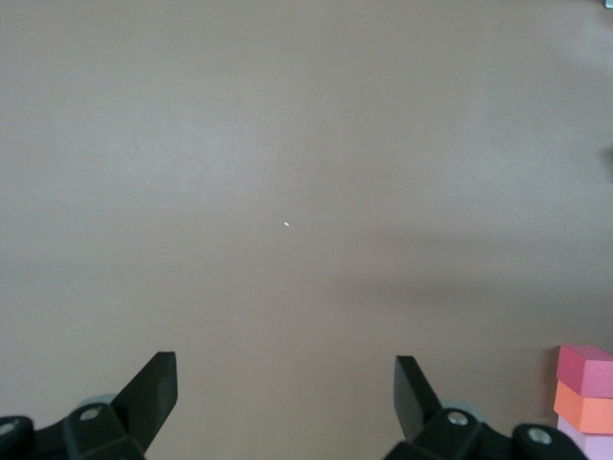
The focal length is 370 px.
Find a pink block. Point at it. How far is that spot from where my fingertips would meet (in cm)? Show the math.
Where the fingertips would meet: pixel (286, 374), depth ≈ 16.4 cm
Pink block: pixel (584, 366), depth ≈ 57.6 cm
Ahead = object depth - fingertip depth = 57.6 - 16.4 = 41.2 cm
Right of the fingertips ≈ 44.1 cm
Down from the fingertips ≈ 14.5 cm
Total distance = √(ahead² + right² + down²) = √(41.2² + 44.1² + 14.5²) = 62.1 cm
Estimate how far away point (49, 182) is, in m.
0.600
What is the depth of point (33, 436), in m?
0.100
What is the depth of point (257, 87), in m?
0.585
